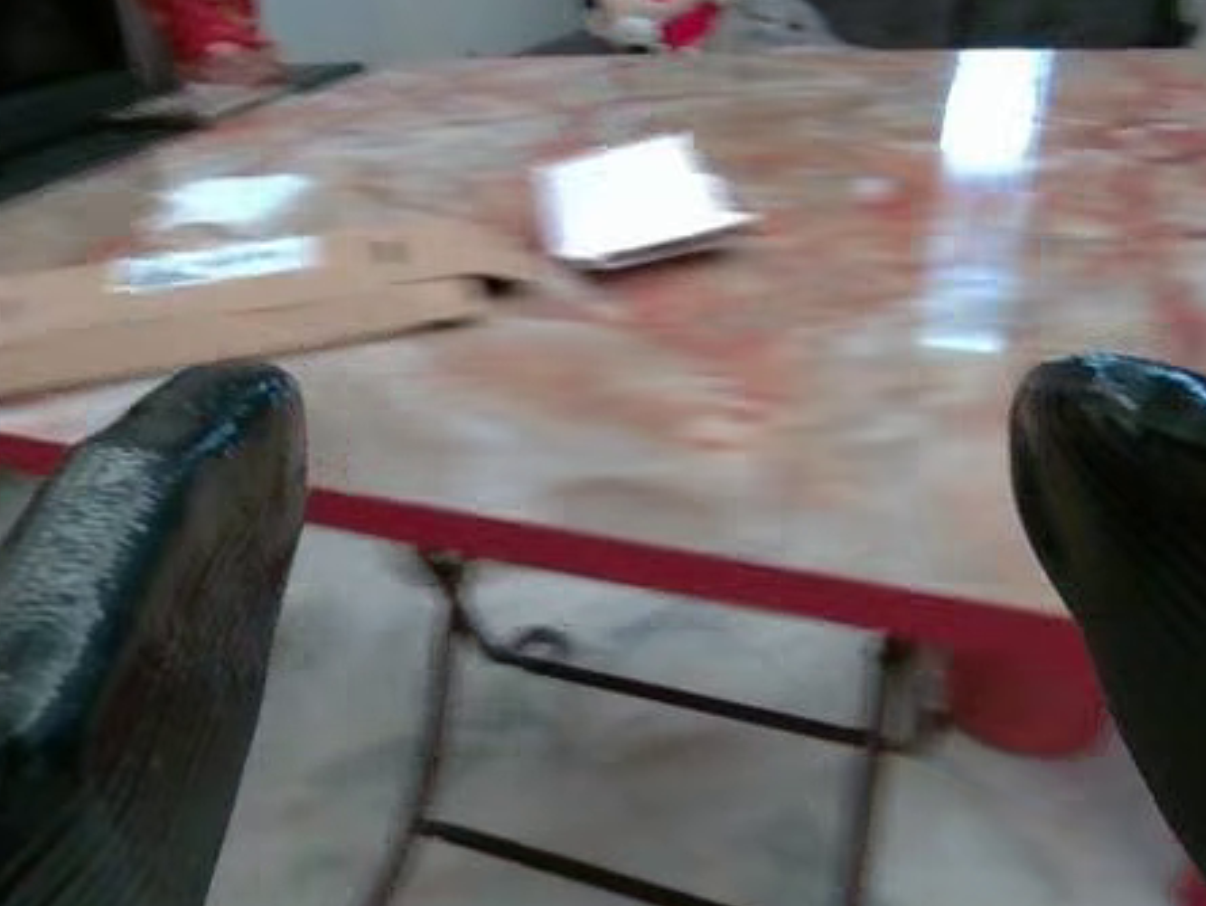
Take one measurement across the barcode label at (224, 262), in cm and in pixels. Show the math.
Real size ≈ 10.5 cm
Endpoints: (111, 278), (318, 250)
Apparent size = √((318 - 111)² + (278 - 250)²) = 209 px
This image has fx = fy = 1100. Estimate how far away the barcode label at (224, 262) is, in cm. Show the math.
Distance = focal length × real size / apparent size = 1100 × 10.5 / 209 = 55.3 cm
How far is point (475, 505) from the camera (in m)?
0.351
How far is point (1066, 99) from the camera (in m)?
0.822
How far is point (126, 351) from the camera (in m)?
0.477
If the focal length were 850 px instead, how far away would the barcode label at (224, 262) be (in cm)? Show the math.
Distance = focal length × real size / apparent size = 850 × 10.5 / 209 = 42.7 cm
